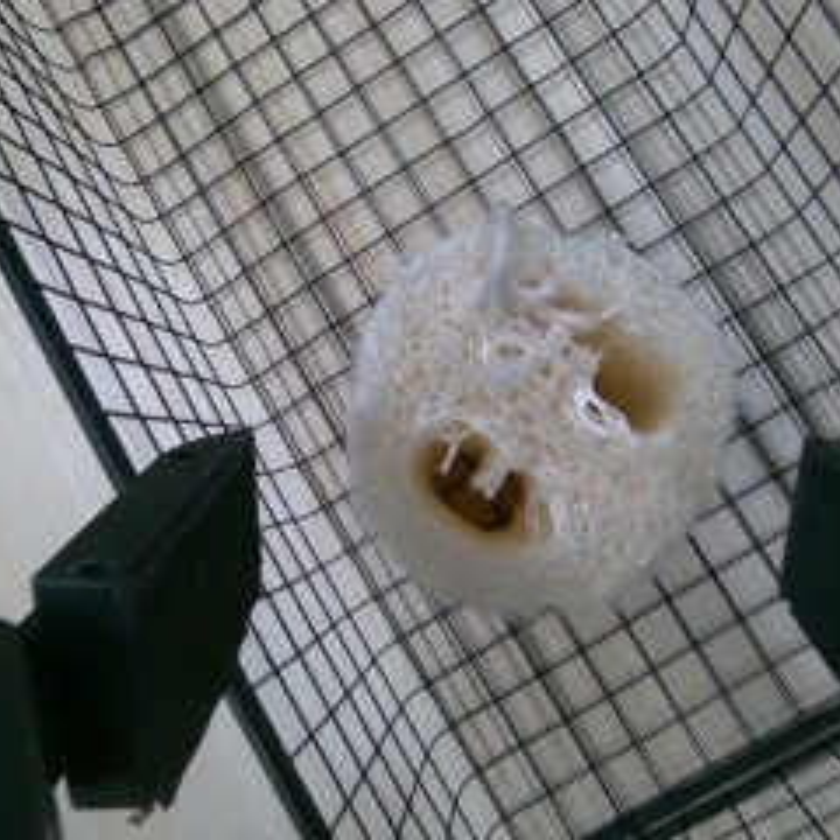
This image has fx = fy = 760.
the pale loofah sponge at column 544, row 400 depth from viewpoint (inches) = 5
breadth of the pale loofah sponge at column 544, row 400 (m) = 0.06
